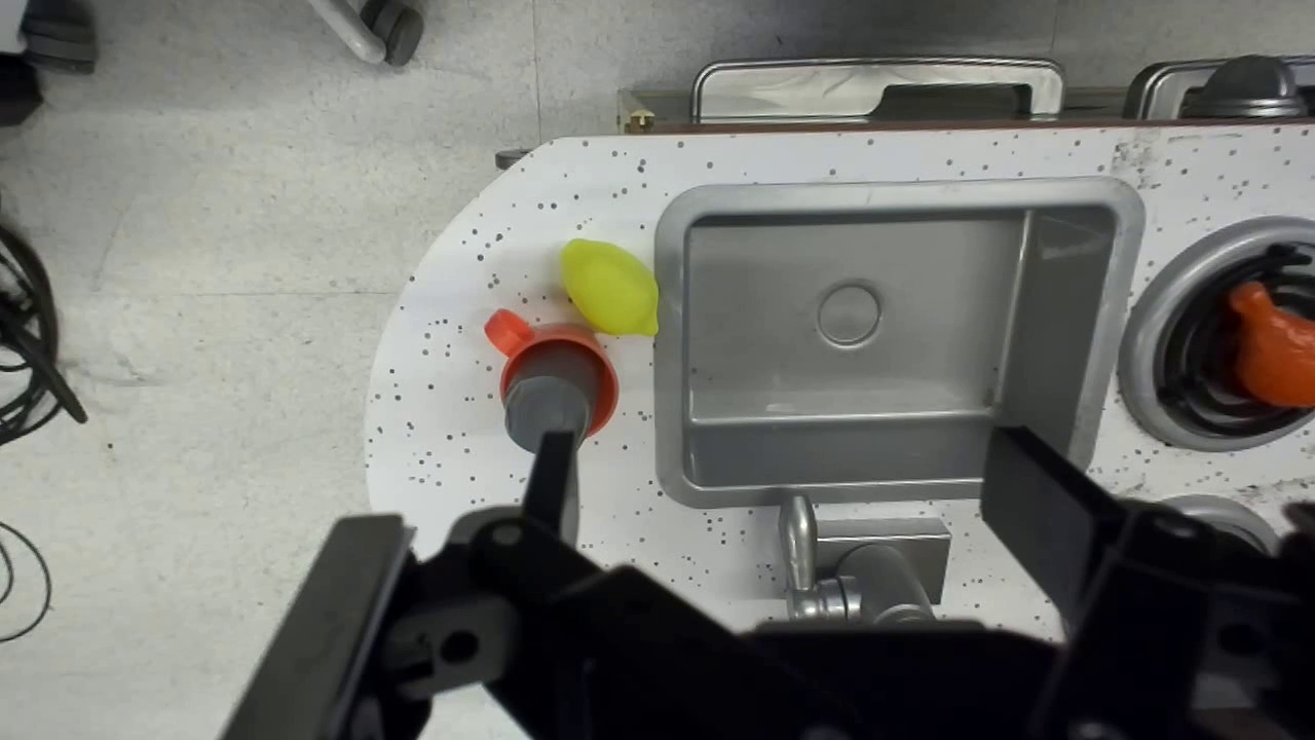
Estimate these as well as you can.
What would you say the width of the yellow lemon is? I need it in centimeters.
4.4 cm.
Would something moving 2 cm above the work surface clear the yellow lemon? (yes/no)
No.
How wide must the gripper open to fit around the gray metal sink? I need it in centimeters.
24.9 cm.
